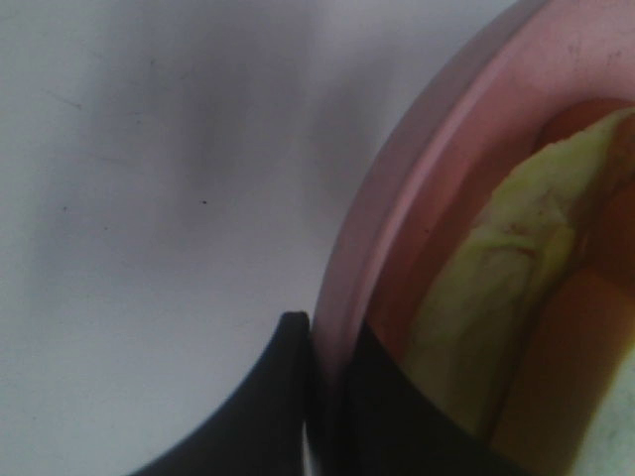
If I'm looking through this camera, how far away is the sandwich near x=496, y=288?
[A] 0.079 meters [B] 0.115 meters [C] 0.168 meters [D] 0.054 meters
[B]
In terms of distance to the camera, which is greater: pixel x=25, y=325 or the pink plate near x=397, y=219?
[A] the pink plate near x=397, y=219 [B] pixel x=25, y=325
[B]
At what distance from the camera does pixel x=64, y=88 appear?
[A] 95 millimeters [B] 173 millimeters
[B]
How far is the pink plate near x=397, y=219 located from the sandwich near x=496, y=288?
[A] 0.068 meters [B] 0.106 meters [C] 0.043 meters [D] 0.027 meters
[C]
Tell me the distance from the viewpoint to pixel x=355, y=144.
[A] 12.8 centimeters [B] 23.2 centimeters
[B]
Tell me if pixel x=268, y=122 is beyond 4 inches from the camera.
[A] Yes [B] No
[A]
